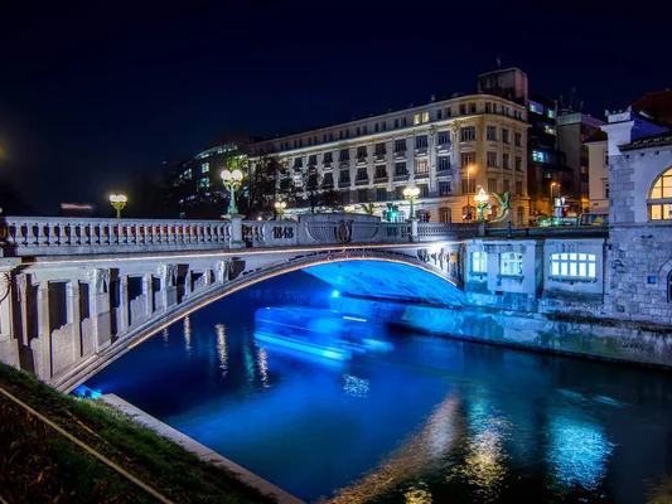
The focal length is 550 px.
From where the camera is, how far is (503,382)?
2437cm

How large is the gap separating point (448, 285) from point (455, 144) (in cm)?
2653

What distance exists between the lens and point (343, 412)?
67.5ft

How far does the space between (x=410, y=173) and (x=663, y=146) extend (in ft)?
115

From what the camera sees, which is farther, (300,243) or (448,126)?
(448,126)

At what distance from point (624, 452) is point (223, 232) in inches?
579

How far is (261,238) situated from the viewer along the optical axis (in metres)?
20.4

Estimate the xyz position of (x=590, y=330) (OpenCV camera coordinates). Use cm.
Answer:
(1253, 388, 2713)

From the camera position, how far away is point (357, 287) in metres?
38.7

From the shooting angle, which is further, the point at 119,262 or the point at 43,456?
the point at 119,262

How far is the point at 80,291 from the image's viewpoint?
14360mm

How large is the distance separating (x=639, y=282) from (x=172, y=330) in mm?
27133

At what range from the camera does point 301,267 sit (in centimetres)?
2268

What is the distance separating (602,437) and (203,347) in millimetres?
20844

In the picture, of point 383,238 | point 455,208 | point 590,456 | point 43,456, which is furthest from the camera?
point 455,208

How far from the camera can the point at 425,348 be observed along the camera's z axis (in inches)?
1224

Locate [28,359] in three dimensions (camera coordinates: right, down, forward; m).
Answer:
(-7.44, 2.61, 13.06)

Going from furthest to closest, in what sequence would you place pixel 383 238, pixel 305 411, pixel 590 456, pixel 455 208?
pixel 455 208
pixel 383 238
pixel 305 411
pixel 590 456

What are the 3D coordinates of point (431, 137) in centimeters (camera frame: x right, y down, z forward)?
(992, -1183, 5677)

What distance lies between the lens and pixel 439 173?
5644 cm

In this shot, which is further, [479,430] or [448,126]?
[448,126]

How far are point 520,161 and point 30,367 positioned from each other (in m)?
54.4

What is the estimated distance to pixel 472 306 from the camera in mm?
32762
